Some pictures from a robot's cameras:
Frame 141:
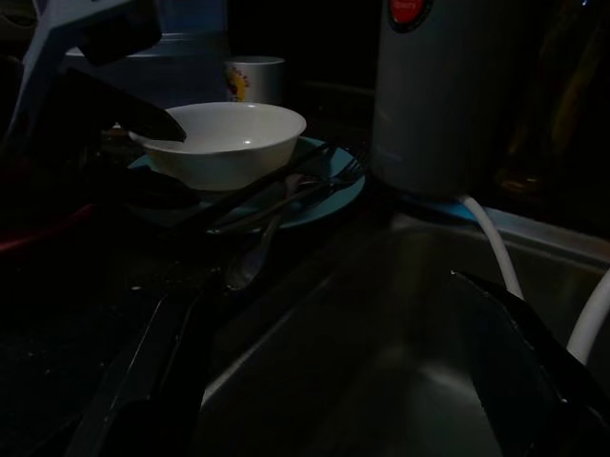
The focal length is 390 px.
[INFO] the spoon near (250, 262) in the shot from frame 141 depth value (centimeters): 26.1
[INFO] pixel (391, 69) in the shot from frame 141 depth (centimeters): 33.2
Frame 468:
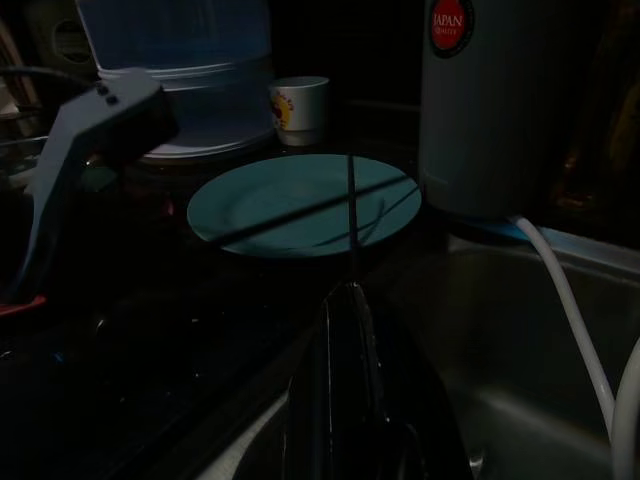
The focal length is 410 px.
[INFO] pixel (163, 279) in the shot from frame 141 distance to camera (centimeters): 25.8
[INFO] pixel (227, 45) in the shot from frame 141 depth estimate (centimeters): 59.5
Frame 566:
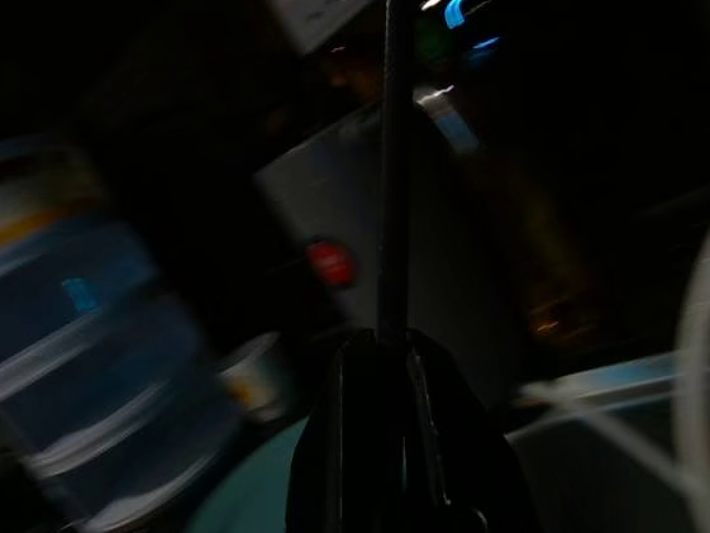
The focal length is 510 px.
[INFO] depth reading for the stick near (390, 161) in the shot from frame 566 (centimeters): 9.5
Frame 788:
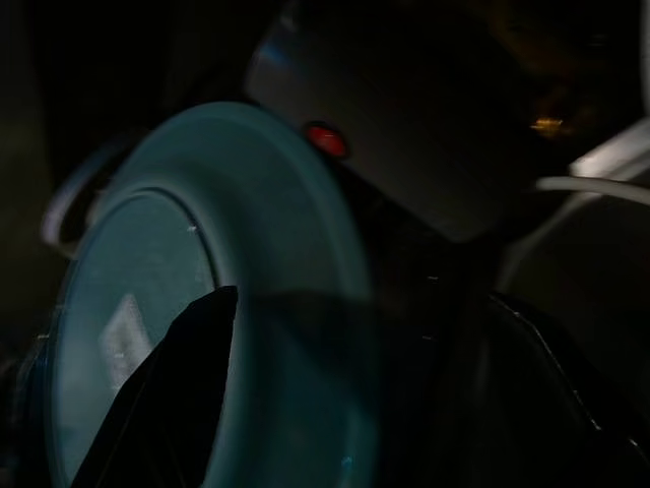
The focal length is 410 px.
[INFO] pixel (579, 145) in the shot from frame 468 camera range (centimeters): 36.6
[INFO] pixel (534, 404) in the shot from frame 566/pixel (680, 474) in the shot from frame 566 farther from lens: pixel (534, 404) in the shot from frame 566
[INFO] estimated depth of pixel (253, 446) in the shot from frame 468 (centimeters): 23.7
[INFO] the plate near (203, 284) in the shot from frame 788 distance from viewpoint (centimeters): 12.6
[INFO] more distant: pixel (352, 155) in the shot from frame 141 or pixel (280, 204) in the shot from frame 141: pixel (352, 155) in the shot from frame 141
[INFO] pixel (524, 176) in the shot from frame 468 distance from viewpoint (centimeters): 35.5
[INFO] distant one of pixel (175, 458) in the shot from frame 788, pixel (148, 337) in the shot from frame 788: pixel (148, 337) in the shot from frame 788
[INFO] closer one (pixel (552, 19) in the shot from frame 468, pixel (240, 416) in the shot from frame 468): pixel (240, 416) in the shot from frame 468
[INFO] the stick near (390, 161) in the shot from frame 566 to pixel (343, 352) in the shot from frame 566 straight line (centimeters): 3.6
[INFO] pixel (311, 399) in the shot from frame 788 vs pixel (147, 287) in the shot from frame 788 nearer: pixel (311, 399) in the shot from frame 788
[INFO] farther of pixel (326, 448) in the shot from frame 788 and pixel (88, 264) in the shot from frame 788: pixel (88, 264) in the shot from frame 788
